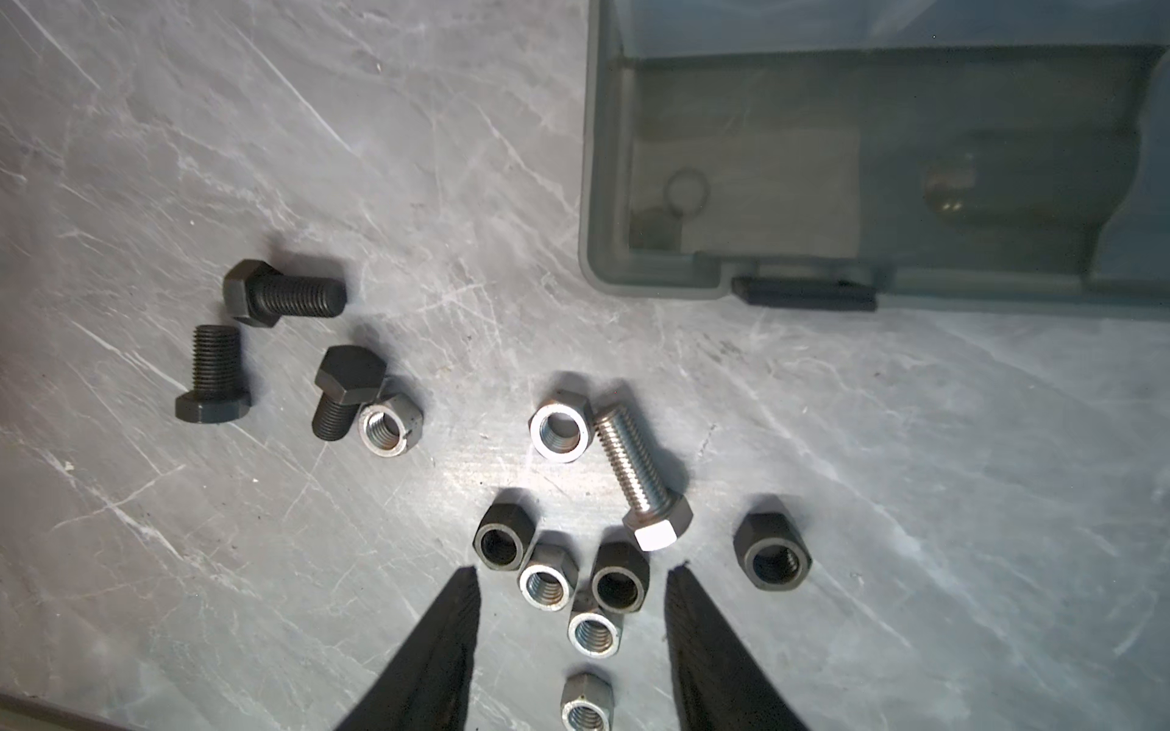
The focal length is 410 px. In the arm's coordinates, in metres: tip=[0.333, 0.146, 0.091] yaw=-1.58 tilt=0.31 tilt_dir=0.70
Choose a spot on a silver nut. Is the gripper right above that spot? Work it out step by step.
Silver nut: pixel (558, 424)
Spot straight below the gripper: (611, 458)
Offset right in the image ≈ -0.024 m
Offset up in the image ≈ 0.006 m
Image right, in the arm's axes = (cos(yaw), sin(yaw)) = (cos(-1.58), sin(-1.58)) = (-0.009, -1.000)
Image up, in the arm's axes = (-sin(yaw), cos(yaw)) = (1.000, -0.009)
Move = offset right × image right + offset up × image up = -0.024 × (-0.009, -1.000) + 0.006 × (1.000, -0.009) = (0.006, 0.024) m
New position = tip + move = (0.333, 0.146) + (0.006, 0.024) = (0.339, 0.170) m
Length of the move = √(0.006² + 0.024²) = 0.025 m
Lined up (within 0.02 m)? 0.025 ≥ 0.02, so no
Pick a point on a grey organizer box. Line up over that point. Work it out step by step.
Grey organizer box: pixel (835, 153)
Spot straight below the gripper: (611, 458)
Offset right in the image ≈ 0.068 m
Offset up in the image ≈ 0.101 m
Image right, in the arm's axes = (cos(yaw), sin(yaw)) = (cos(-1.58), sin(-1.58)) = (-0.009, -1.000)
Image up, in the arm's axes = (-sin(yaw), cos(yaw)) = (1.000, -0.009)
Move = offset right × image right + offset up × image up = 0.068 × (-0.009, -1.000) + 0.101 × (1.000, -0.009) = (0.100, -0.069) m
New position = tip + move = (0.333, 0.146) + (0.100, -0.069) = (0.433, 0.077) m
Length of the move = √(0.100² + (-0.069)²) = 0.121 m
Lined up to begin with (within 0.02 m)? 0.121 ≥ 0.02, so no
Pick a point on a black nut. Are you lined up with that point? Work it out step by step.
Black nut: pixel (774, 557)
Spot straight below the gripper: (611, 458)
Offset right in the image ≈ 0.064 m
Offset up in the image ≈ -0.037 m
Image right, in the arm's axes = (cos(yaw), sin(yaw)) = (cos(-1.58), sin(-1.58)) = (-0.009, -1.000)
Image up, in the arm's axes = (-sin(yaw), cos(yaw)) = (1.000, -0.009)
Move = offset right × image right + offset up × image up = 0.064 × (-0.009, -1.000) + (-0.037) × (1.000, -0.009) = (-0.038, -0.064) m
New position = tip + move = (0.333, 0.146) + (-0.038, -0.064) = (0.295, 0.082) m
Length of the move = √((-0.038)² + (-0.064)²) = 0.074 m
Lined up (within 0.02 m)? 0.074 ≥ 0.02, so no
